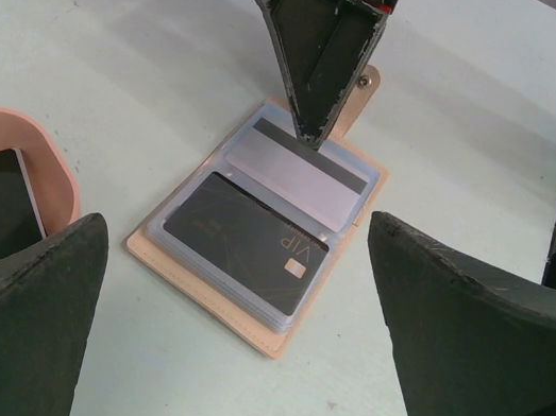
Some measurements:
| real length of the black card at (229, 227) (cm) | 8.5 |
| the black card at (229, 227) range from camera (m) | 0.263 |
